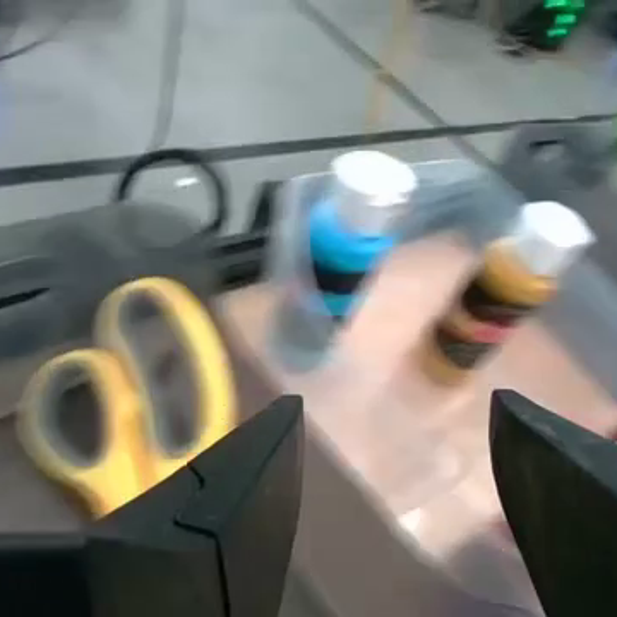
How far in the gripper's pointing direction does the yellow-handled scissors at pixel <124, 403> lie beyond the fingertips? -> Approx. 6.6 cm.
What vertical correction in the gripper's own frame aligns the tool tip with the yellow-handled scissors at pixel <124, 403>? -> Go 3.5 cm down.
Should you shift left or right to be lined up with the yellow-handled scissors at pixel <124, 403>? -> That's left.
